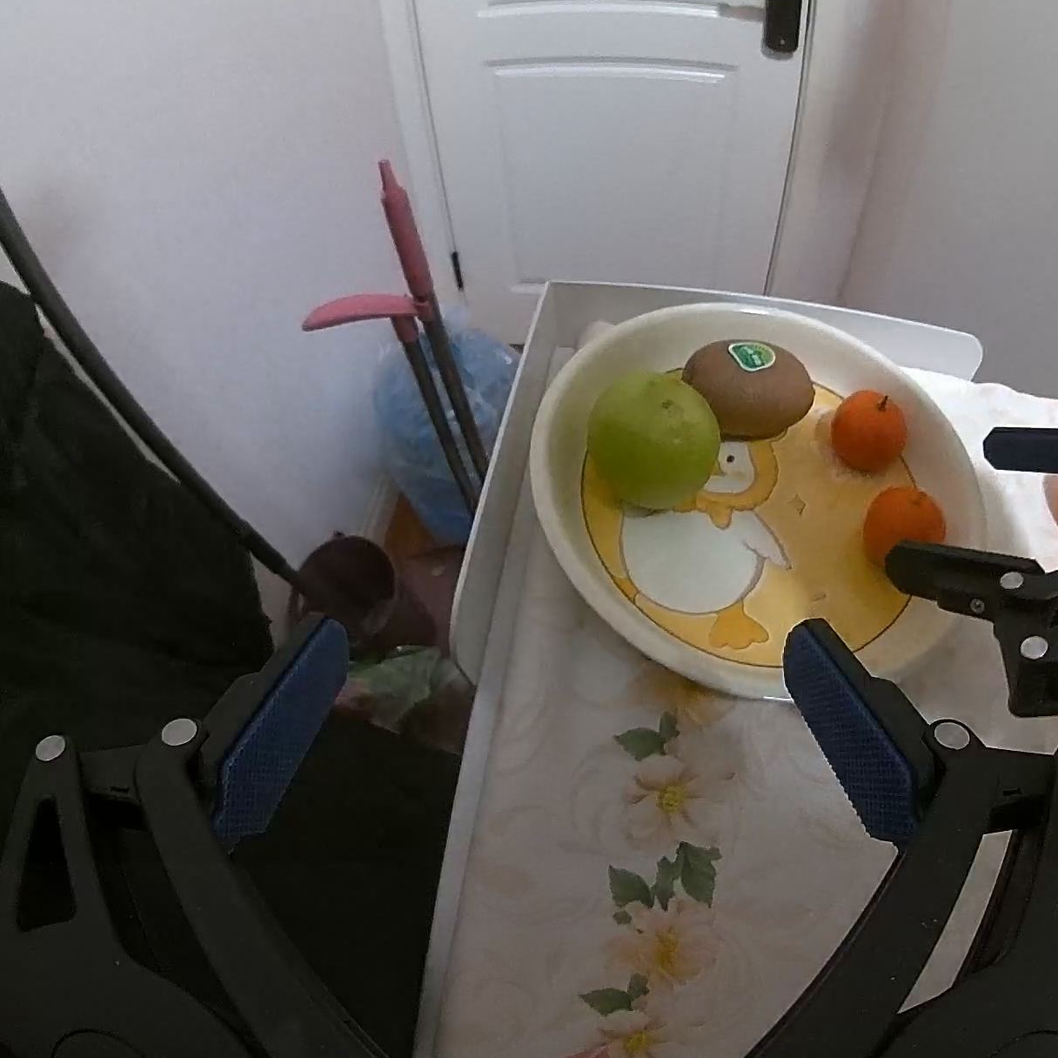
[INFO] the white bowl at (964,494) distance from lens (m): 0.19
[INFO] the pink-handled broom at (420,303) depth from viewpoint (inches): 16
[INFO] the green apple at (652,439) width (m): 0.05
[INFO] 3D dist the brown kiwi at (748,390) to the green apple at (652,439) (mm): 60
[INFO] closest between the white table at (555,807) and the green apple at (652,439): white table
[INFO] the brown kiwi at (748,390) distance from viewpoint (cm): 22
